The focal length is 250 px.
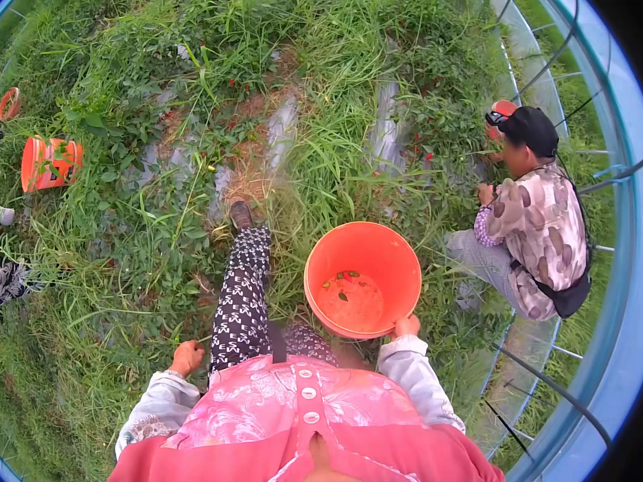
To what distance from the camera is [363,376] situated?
10.24 inches

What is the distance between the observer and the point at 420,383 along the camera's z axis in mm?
391

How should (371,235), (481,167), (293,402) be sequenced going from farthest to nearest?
1. (481,167)
2. (371,235)
3. (293,402)

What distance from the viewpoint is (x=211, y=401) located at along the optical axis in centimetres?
19.6

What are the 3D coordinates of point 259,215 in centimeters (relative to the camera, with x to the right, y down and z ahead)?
(-27.7, -11.2, 107.5)

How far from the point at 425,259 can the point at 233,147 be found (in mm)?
977

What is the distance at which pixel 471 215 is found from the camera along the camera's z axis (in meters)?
0.929

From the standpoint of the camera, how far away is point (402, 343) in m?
0.467

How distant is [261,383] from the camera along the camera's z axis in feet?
0.746

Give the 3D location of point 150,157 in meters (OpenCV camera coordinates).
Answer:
(-0.861, -0.430, 0.983)

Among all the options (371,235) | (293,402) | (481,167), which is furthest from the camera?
(481,167)

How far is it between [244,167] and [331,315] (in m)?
0.742

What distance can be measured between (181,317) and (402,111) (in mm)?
1352

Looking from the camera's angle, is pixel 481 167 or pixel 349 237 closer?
pixel 349 237

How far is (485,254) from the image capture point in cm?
79.1

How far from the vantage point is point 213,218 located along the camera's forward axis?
3.077 feet

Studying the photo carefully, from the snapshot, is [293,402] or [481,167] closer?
[293,402]

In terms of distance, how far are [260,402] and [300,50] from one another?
1346 mm

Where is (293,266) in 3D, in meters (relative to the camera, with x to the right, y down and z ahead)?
(-0.120, 0.113, 1.076)

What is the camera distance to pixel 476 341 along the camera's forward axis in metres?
1.001

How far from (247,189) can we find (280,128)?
0.345 m

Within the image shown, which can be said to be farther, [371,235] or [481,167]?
[481,167]

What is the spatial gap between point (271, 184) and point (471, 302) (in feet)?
4.530
